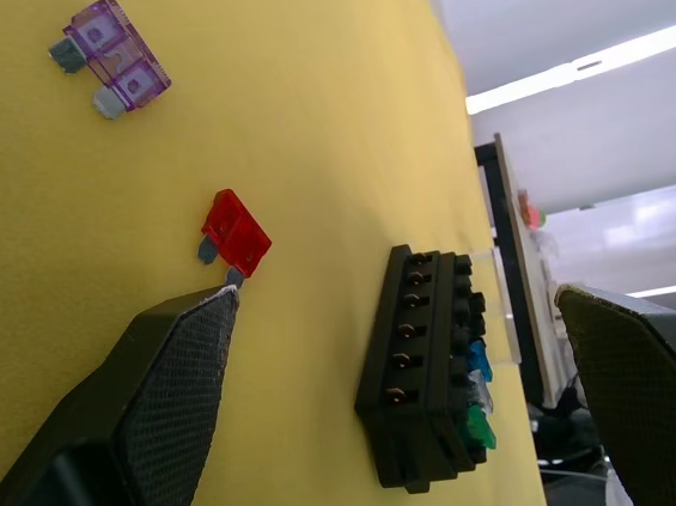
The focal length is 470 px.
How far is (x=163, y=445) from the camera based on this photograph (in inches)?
2.51

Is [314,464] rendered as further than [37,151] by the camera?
Yes

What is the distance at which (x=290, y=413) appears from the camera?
115mm

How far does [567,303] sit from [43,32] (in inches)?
4.36

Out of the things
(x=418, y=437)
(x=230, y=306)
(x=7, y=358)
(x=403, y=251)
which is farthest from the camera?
(x=403, y=251)

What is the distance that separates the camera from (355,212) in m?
0.190

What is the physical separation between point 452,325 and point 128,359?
0.134 metres

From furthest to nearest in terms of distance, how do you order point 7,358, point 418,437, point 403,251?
point 403,251
point 418,437
point 7,358

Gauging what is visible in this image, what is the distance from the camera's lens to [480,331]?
0.658ft

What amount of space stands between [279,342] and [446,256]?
4.53 inches

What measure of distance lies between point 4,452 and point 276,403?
0.193 ft

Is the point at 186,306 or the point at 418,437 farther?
the point at 418,437

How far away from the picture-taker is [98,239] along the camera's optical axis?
0.267ft

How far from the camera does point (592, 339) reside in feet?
0.277

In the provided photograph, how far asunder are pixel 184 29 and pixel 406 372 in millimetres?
121

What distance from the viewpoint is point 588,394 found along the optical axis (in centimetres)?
8.6

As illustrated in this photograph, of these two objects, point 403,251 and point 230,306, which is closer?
point 230,306

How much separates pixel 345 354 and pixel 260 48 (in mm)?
101

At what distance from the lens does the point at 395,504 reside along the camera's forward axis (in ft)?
0.523

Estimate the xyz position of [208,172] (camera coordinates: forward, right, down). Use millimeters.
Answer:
(111, -30, -19)

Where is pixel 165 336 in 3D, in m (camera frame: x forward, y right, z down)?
(0.067, -0.025, 0.012)

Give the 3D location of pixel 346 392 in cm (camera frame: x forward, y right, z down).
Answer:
(14.7, 0.2, 4.4)

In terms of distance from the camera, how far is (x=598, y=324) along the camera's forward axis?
0.082 m
